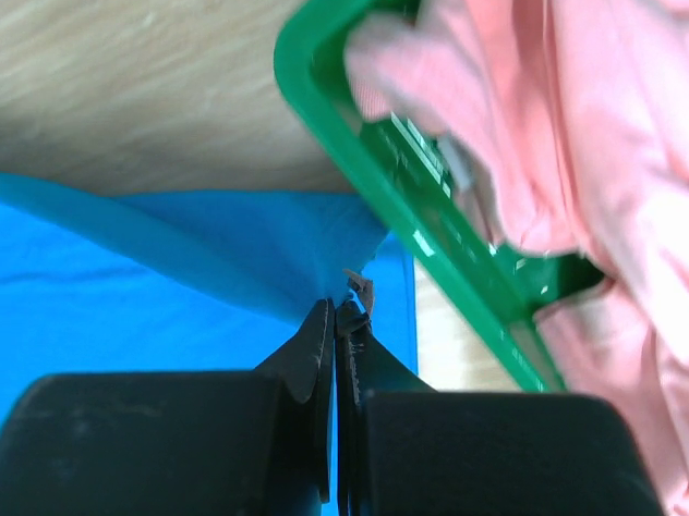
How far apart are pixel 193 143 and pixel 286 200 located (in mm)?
55

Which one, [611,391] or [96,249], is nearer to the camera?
[611,391]

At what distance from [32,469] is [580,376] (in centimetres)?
25.4

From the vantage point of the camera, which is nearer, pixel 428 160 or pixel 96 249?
pixel 428 160

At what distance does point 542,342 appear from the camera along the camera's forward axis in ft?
0.74

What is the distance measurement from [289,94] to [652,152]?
12.2 centimetres

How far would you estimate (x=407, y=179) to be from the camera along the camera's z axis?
0.18 meters

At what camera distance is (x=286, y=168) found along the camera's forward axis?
8.52 inches

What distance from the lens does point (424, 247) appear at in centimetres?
16.0

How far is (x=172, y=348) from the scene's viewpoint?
0.925ft

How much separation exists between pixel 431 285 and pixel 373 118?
0.384ft

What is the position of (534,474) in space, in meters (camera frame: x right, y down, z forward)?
(0.013, 0.015, 0.029)

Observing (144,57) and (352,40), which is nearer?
(352,40)

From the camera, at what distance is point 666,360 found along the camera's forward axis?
19.2 centimetres

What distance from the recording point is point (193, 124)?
0.21 metres

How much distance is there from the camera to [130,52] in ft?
0.64

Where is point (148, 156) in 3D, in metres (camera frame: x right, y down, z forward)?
(-0.102, -0.053, 0.221)

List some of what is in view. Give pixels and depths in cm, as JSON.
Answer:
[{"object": "tray", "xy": [359, 160], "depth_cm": 14.5}]
